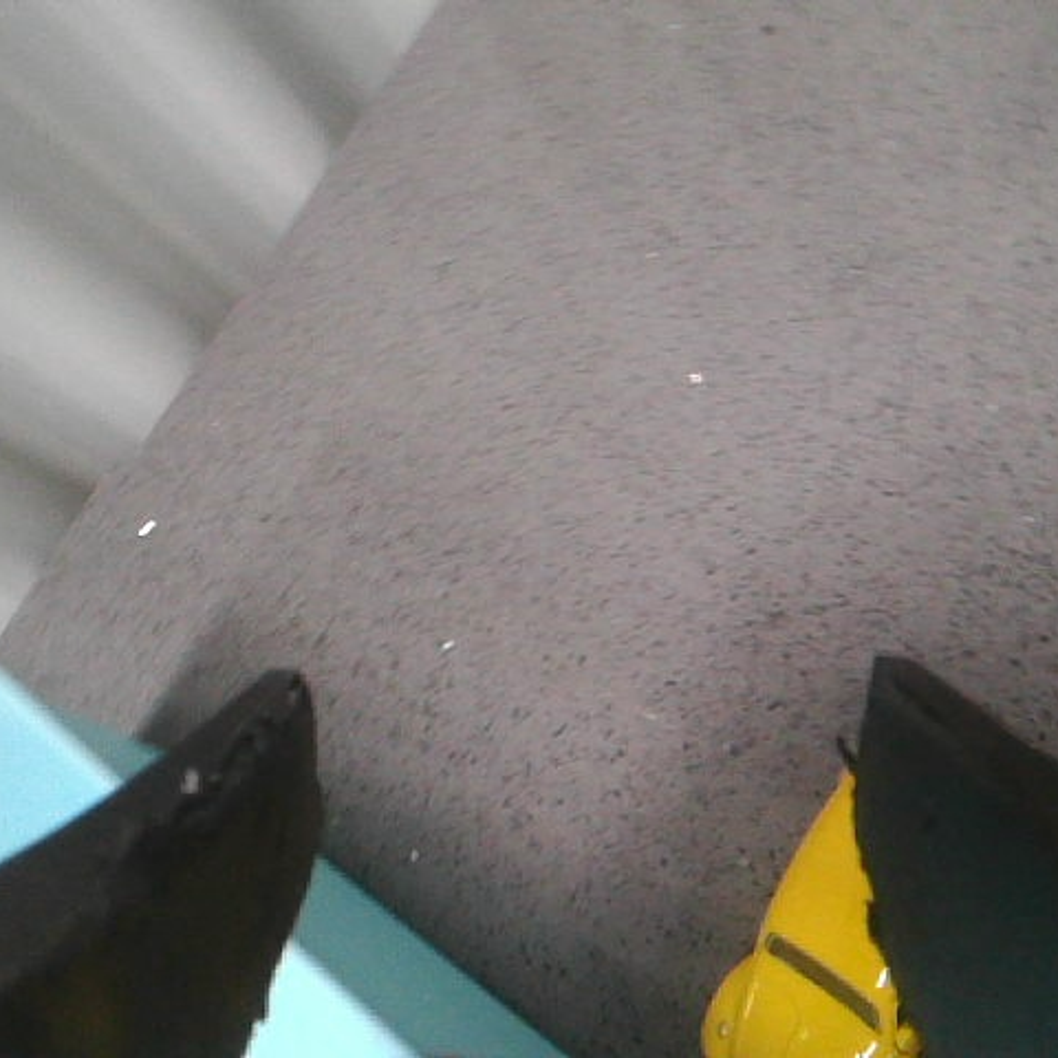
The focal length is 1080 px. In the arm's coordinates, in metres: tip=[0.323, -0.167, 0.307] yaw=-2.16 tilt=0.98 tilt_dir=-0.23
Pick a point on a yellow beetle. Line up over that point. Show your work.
Yellow beetle: pixel (812, 992)
Where the gripper would land: (904, 988)
Error right in the picture ≈ -0.014 m
Error up in the picture ≈ -0.004 m
Picture right, in the arm's axes = (cos(yaw), sin(yaw)) = (cos(-2.16), sin(-2.16)) = (-0.556, -0.831)
Picture up, in the arm's axes = (-sin(yaw), cos(yaw)) = (0.831, -0.556)
Move = error right · picture right + error up · picture up = -0.014 · (-0.556, -0.831) + (-0.004) · (0.831, -0.556) = (0.004, 0.014) m
New position = tip + move = (0.323, -0.167) + (0.004, 0.014) = (0.327, -0.153) m
Length of the move = √(0.004² + 0.014²) = 0.015 m
Lined up to begin with (within 0.02 m)? 0.015 < 0.02, so yes
